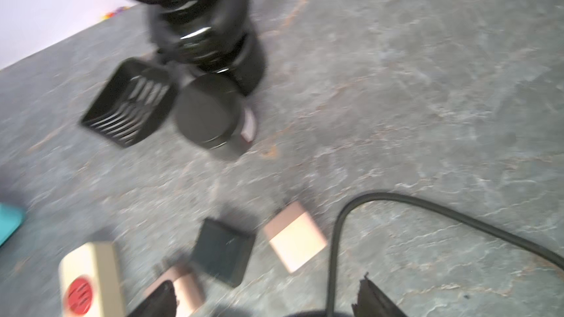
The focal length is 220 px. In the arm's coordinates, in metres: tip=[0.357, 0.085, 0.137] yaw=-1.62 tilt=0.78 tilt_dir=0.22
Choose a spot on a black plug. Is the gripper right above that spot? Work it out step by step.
Black plug: at (221, 250)
Where the gripper would land: (295, 266)
Error right in the picture ≈ -0.071 m
Error up in the picture ≈ 0.012 m
Picture right, in the arm's axes = (cos(yaw), sin(yaw)) = (cos(-1.62), sin(-1.62)) = (-0.049, -0.999)
Picture up, in the arm's axes = (-sin(yaw), cos(yaw)) = (0.999, -0.049)
Move = error right × picture right + error up × picture up = -0.071 × (-0.049, -0.999) + 0.012 × (0.999, -0.049) = (0.015, 0.070) m
Target = tip + move = (0.357, 0.085) + (0.015, 0.070) = (0.372, 0.155) m
Distance to move = √(0.015² + 0.070²) = 0.072 m
Lined up (within 0.02 m)? 0.072 ≥ 0.02, so no
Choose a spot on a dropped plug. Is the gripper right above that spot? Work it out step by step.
Dropped plug: at (294, 237)
Where the gripper would land: (295, 266)
Error right in the picture ≈ 0.000 m
Error up in the picture ≈ 0.024 m
Picture right, in the arm's axes = (cos(yaw), sin(yaw)) = (cos(-1.62), sin(-1.62)) = (-0.049, -0.999)
Picture up, in the arm's axes = (-sin(yaw), cos(yaw)) = (0.999, -0.049)
Move = error right × picture right + error up × picture up = 0.000 × (-0.049, -0.999) + 0.024 × (0.999, -0.049) = (0.024, -0.001) m
Target = tip + move = (0.357, 0.085) + (0.024, -0.001) = (0.381, 0.084) m
Distance to move = √(0.024² + (-0.001)²) = 0.024 m
Lined up (within 0.02 m)? 0.024 ≥ 0.02, so no
